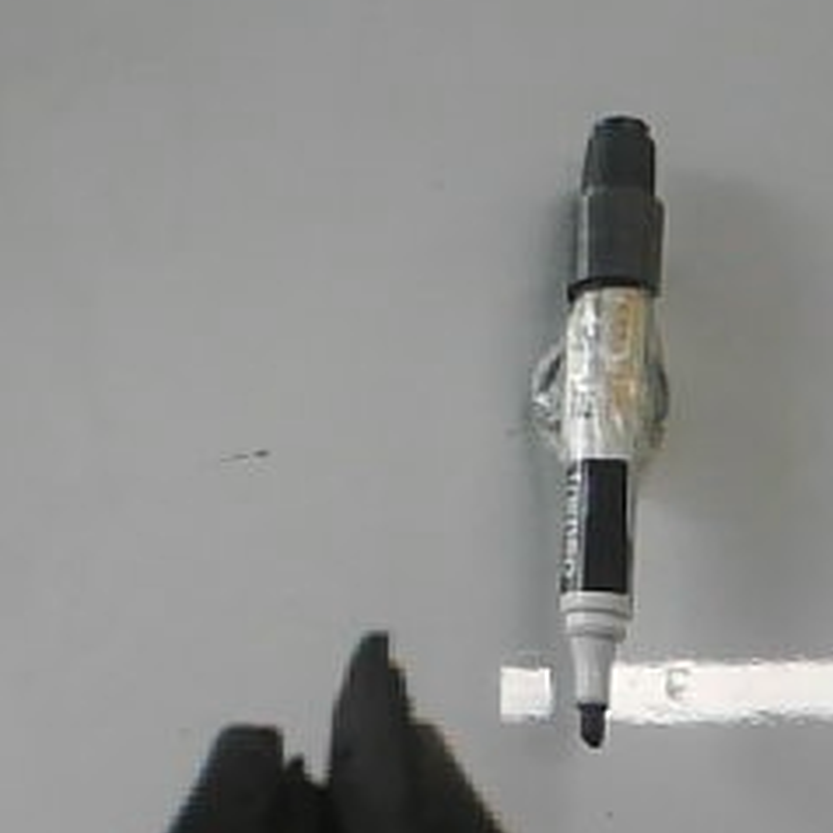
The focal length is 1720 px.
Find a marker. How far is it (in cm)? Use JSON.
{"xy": [607, 358], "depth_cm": 36.2}
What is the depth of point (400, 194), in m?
0.398
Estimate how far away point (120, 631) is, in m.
0.377
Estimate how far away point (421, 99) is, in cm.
40.3
